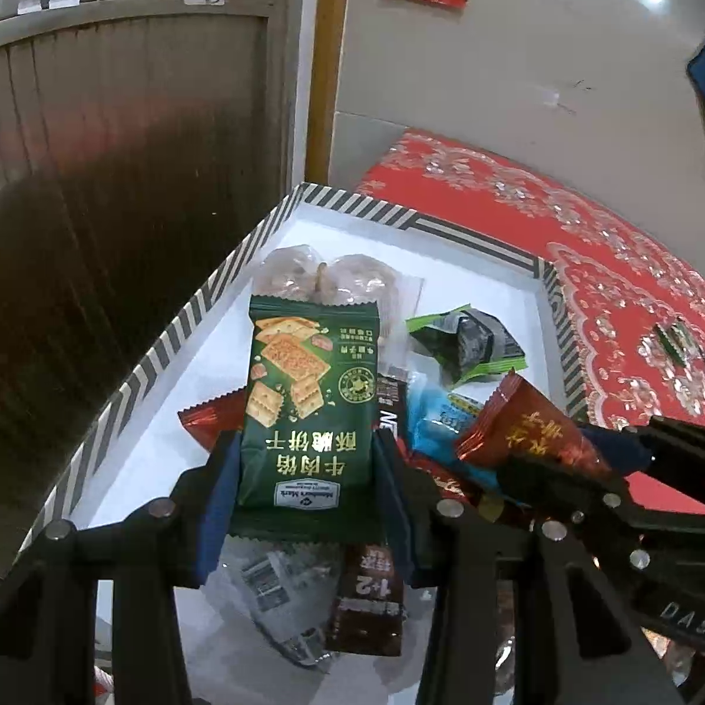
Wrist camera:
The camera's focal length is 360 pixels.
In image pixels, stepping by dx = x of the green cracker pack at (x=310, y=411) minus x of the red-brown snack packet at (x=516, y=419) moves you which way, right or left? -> Left.
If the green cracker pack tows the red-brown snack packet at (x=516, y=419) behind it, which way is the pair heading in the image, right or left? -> Left.
